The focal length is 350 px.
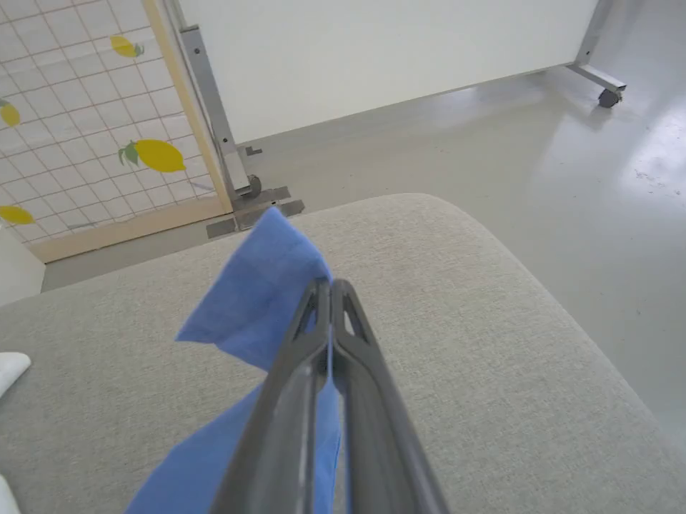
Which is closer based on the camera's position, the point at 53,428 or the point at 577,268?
the point at 53,428

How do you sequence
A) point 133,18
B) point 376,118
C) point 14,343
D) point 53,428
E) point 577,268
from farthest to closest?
point 376,118 > point 577,268 > point 133,18 > point 14,343 > point 53,428

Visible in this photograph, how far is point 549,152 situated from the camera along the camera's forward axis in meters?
1.005

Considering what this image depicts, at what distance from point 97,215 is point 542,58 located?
4.355 ft

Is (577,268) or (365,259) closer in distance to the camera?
(365,259)

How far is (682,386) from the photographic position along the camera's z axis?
61.6 centimetres

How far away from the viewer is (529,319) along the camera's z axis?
30.8cm

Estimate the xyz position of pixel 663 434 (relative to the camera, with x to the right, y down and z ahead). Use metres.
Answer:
(0.228, 0.126, 0.257)

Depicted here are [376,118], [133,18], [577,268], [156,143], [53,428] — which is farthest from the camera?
[376,118]

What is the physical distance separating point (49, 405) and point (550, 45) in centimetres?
140.4

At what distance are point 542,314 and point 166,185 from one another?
29.79 inches

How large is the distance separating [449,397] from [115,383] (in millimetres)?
247

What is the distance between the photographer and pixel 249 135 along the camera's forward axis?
3.107ft

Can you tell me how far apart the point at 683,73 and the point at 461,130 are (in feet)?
2.842

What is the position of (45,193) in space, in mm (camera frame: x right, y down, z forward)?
(-621, -132, 675)

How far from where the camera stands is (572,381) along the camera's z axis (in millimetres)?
275

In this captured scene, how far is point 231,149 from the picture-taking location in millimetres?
937

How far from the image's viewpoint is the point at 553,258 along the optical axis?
2.581ft

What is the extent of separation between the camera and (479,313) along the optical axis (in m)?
0.305

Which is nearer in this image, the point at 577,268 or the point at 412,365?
the point at 412,365

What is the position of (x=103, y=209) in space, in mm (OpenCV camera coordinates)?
(-542, -108, 752)

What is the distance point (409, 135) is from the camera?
1.081 m

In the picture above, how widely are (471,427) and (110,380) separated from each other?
26.4 cm
